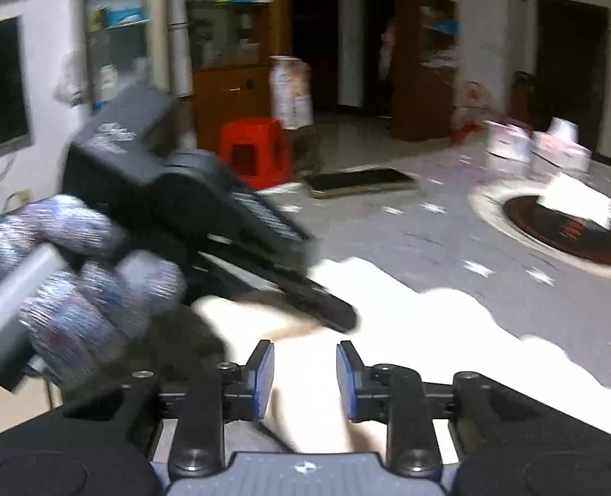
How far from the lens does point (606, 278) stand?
0.318 metres

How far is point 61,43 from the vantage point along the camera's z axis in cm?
137.5

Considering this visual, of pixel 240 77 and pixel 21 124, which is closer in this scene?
pixel 21 124

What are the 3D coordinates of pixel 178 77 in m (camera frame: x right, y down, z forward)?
(-0.658, -0.886, 1.754)

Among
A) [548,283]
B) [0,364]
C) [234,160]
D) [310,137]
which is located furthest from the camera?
[310,137]

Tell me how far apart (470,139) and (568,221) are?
3.110m

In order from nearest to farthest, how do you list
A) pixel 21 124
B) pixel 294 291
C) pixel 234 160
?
pixel 294 291 → pixel 21 124 → pixel 234 160

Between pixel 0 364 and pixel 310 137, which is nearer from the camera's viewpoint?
pixel 0 364

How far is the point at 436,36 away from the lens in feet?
11.409

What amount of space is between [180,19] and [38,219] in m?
1.956

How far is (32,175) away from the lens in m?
1.538

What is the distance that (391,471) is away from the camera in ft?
0.176

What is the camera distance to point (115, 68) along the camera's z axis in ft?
4.514

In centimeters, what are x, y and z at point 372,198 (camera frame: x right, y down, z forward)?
(8.9, -6.6, 49.8)

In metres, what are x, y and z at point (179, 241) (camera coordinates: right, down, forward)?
(-0.064, -0.003, 0.185)

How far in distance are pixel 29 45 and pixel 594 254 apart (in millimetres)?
2141

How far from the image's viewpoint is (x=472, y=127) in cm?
353.8

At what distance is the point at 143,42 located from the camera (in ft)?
4.623

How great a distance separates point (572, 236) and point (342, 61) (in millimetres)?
4991

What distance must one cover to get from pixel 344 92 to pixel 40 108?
4069 millimetres

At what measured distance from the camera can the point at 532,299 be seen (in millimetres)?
291

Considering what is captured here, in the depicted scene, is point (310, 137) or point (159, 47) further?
point (310, 137)

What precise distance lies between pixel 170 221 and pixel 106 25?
1.665 m
